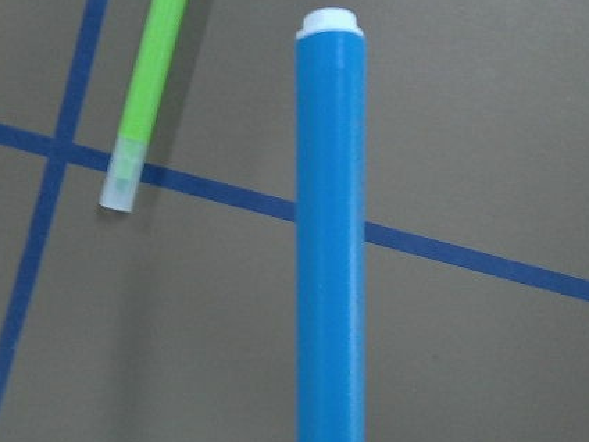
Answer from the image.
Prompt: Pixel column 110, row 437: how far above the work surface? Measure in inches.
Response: ~0.0 inches

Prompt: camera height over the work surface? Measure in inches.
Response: ~12.6 inches

